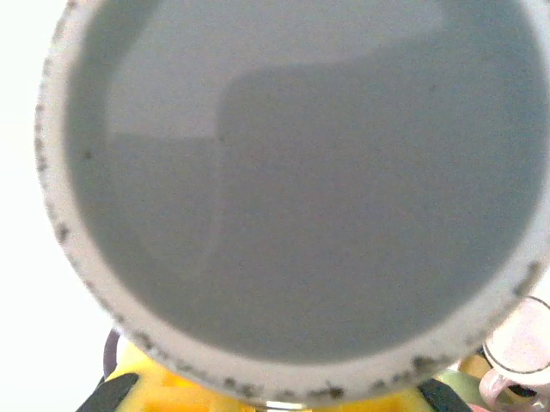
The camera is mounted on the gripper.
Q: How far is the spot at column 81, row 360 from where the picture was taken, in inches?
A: 20.3
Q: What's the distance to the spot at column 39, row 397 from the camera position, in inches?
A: 18.9
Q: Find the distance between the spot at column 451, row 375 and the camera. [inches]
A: 15.1
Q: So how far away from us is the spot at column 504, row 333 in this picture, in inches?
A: 12.6
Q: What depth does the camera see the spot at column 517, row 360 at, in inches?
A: 11.8
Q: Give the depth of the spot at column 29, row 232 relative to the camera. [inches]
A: 18.7
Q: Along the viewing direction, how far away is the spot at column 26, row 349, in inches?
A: 18.6
